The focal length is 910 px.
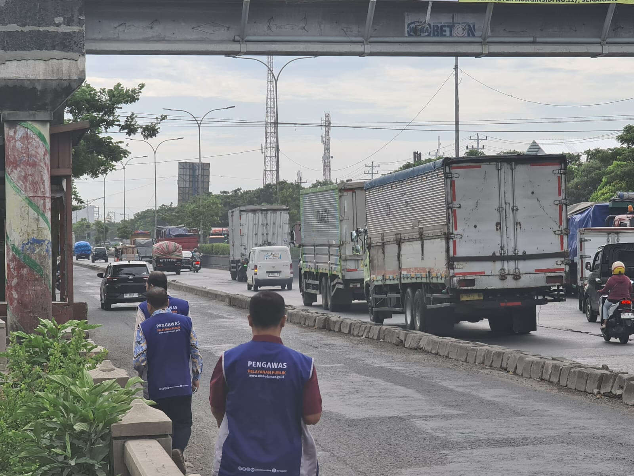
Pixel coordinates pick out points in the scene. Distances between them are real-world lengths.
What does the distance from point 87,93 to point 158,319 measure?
82.1 feet

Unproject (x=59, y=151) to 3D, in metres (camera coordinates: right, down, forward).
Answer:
(-4.97, -1.66, 17.47)

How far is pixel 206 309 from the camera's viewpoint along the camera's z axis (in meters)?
28.6

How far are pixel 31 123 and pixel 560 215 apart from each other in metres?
9.98

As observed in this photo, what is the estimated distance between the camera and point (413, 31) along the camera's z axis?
19.2 m

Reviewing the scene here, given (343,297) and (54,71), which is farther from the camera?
(343,297)

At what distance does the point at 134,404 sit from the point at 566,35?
633 inches

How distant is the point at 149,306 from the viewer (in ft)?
23.3

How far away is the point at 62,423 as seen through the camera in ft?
19.8

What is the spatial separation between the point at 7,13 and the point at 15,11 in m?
0.14

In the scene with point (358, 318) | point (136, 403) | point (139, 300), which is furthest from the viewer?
point (139, 300)

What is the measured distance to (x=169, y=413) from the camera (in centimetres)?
675

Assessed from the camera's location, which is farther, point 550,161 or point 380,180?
point 380,180

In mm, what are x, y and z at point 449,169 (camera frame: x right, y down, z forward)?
(2460, -1272, 16859)

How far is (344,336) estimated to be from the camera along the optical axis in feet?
64.3

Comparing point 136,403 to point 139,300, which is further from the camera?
point 139,300

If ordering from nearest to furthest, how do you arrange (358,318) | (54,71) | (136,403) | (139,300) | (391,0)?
(136,403) < (54,71) < (391,0) < (358,318) < (139,300)

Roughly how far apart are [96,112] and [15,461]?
85.2 feet

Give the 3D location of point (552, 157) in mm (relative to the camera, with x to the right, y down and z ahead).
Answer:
(4462, -1517, 17125)

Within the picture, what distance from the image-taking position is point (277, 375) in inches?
160

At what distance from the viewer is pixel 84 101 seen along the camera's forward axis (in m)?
30.3

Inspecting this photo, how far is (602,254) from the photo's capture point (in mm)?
20719

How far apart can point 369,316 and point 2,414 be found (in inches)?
695
